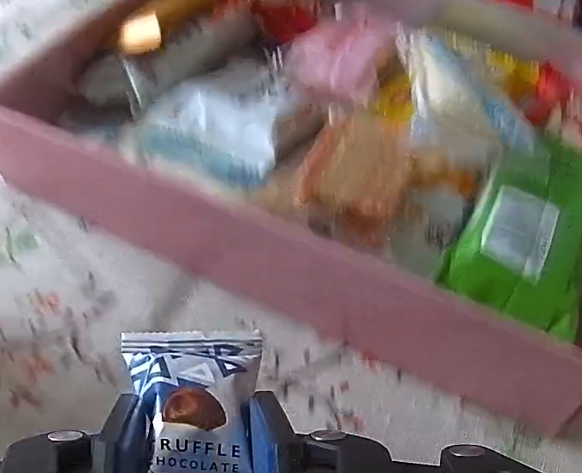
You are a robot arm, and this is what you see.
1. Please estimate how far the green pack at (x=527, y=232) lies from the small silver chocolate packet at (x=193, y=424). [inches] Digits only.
4.9
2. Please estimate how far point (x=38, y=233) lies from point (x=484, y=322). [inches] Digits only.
6.8
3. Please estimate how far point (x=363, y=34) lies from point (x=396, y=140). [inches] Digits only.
3.3
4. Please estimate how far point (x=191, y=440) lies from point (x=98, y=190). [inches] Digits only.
5.2
